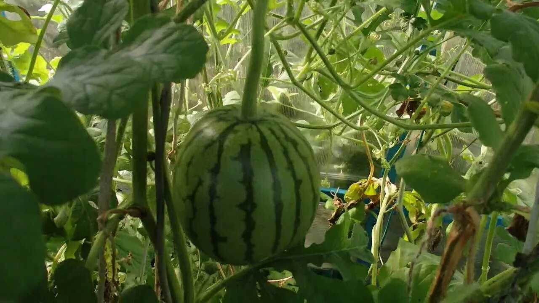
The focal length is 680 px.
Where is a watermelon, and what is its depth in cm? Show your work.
Location: (245, 185)
Edges: (238, 105), (252, 263)
Span in the image = sqrt((252 - 238)**2 + (263 - 105)**2) = 159 px
Physical span ~ 16.5 cm
Distance from the camera = focal length * physical span / span in the image = 680 * 16.5 / 159 = 70.6 cm
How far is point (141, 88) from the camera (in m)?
0.49
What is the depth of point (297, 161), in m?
0.72
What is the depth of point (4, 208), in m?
0.41
